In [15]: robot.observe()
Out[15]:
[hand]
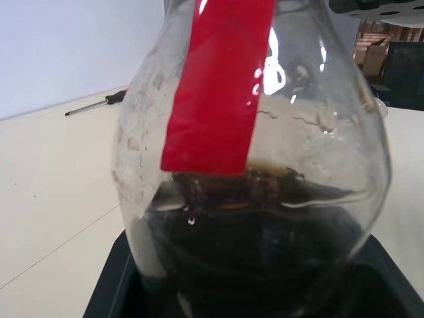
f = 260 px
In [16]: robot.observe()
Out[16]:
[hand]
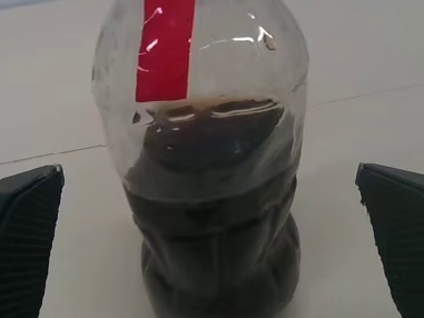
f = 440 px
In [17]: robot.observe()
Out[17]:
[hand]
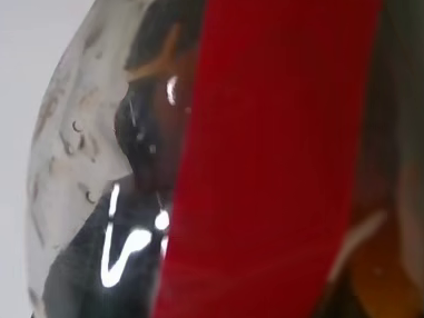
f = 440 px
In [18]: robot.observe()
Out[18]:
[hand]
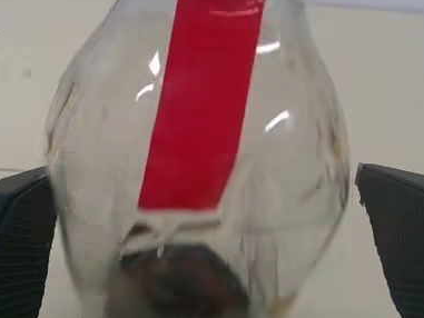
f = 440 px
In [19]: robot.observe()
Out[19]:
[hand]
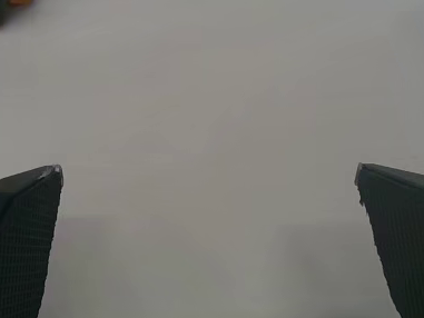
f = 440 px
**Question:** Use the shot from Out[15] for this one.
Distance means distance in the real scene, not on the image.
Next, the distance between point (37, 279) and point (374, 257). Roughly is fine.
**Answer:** 9 inches

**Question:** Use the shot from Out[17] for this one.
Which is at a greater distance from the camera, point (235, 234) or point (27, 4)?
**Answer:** point (27, 4)

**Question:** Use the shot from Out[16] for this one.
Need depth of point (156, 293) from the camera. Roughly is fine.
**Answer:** 6 inches

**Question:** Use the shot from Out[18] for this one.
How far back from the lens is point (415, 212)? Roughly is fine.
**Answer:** 3 inches

